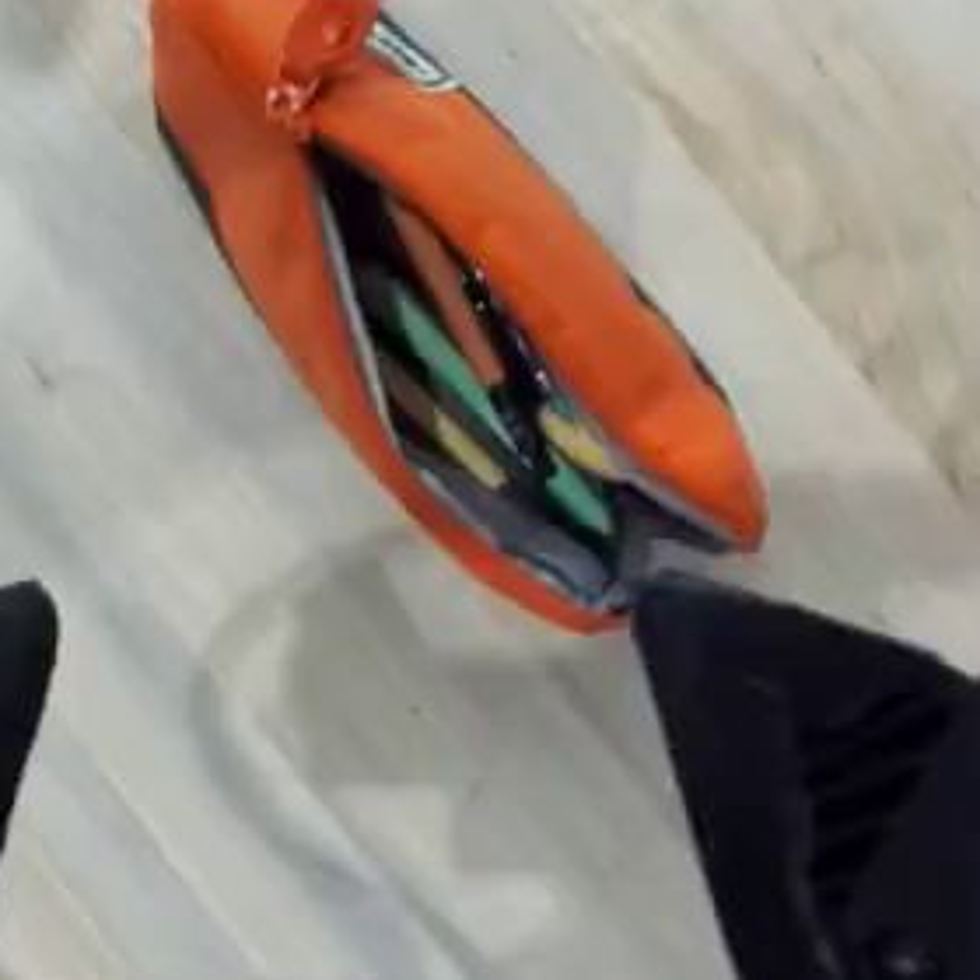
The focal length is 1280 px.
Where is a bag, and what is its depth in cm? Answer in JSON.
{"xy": [519, 397], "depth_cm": 38.5}
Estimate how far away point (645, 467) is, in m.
0.327
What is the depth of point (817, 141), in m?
0.397
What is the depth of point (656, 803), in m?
0.423
